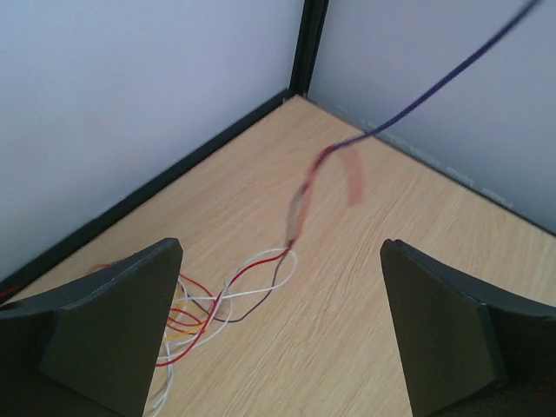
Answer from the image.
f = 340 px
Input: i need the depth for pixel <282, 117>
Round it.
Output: 55 centimeters
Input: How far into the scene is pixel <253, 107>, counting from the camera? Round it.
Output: 59 centimeters
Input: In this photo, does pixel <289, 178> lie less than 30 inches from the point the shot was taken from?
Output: Yes
